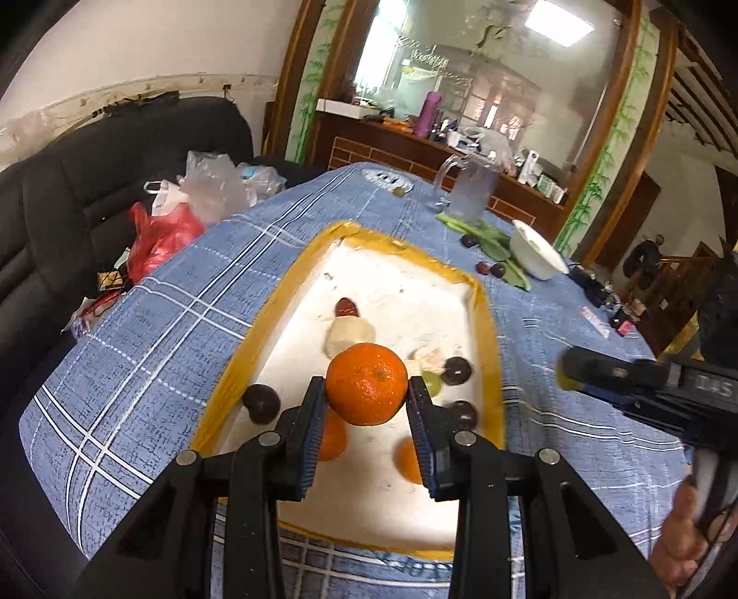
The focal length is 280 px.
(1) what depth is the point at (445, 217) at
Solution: About 52.4 centimetres
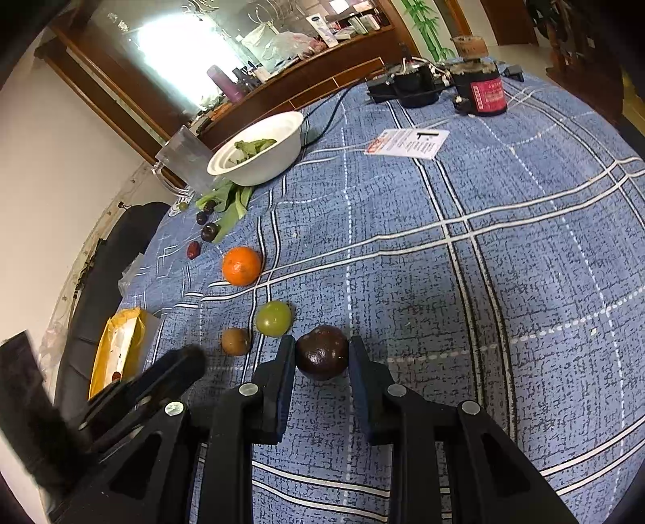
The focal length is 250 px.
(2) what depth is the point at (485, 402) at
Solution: About 8.4 centimetres
